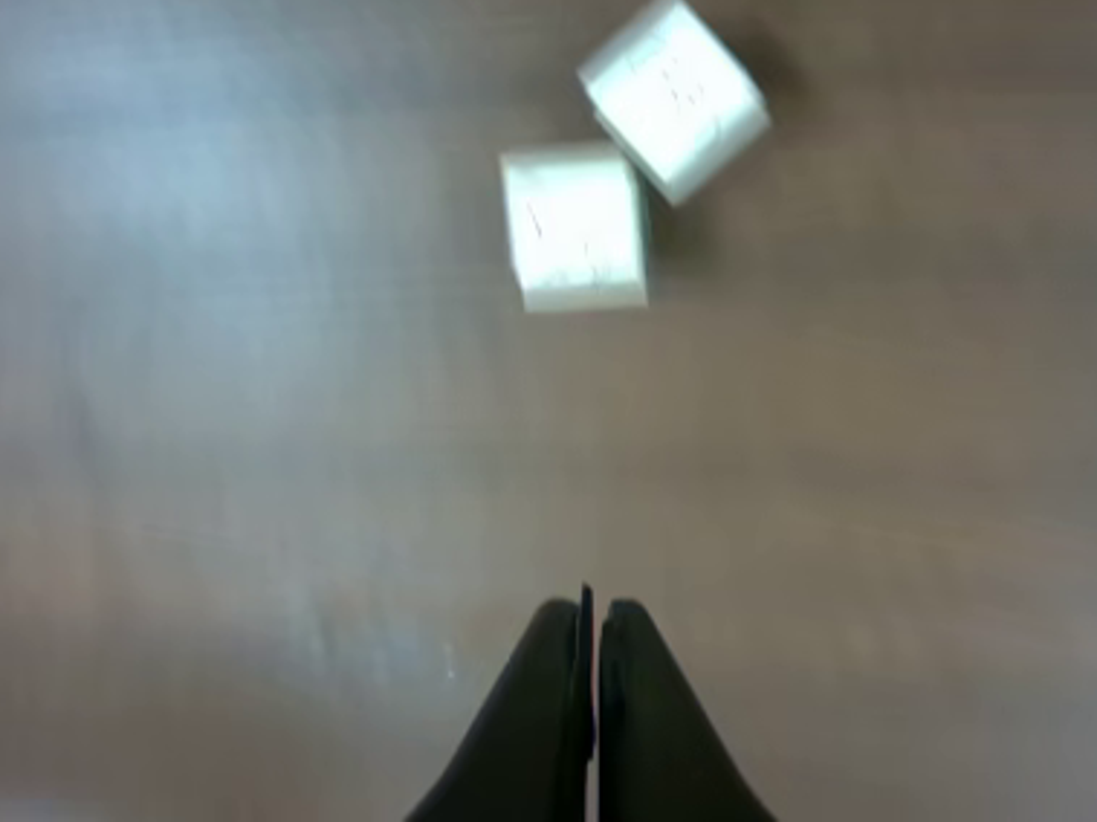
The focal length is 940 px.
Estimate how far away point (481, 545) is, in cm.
27.1
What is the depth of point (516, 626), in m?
0.27
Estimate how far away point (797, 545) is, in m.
0.26
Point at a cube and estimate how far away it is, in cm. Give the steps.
Position in the image: (675, 96)
Edge pixels: (621, 143), (727, 49)
Apparent size = sqrt((727 - 621)**2 + (143 - 49)**2) = 142 px
Actual size ~ 3.2 cm
Distance from the camera = focal length * actual size / apparent size = 940 * 3.2 / 142 = 21.2 cm
